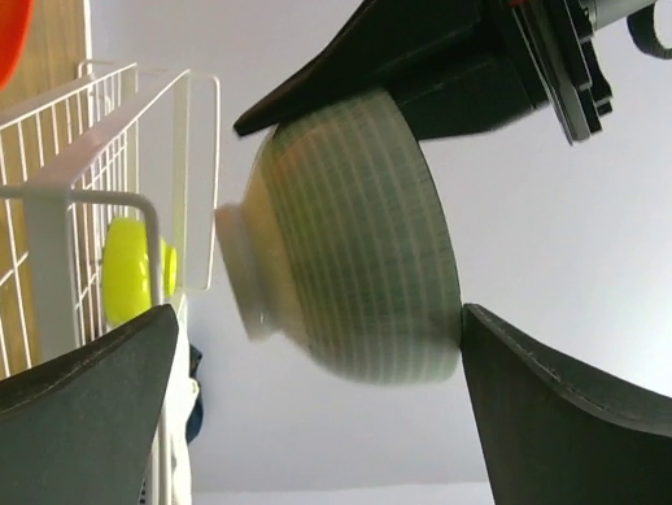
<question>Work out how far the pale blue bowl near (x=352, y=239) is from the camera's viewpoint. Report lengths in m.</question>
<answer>0.134</answer>
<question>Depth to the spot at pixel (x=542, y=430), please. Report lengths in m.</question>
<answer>0.088</answer>
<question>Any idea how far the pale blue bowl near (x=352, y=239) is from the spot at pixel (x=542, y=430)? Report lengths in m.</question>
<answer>0.065</answer>
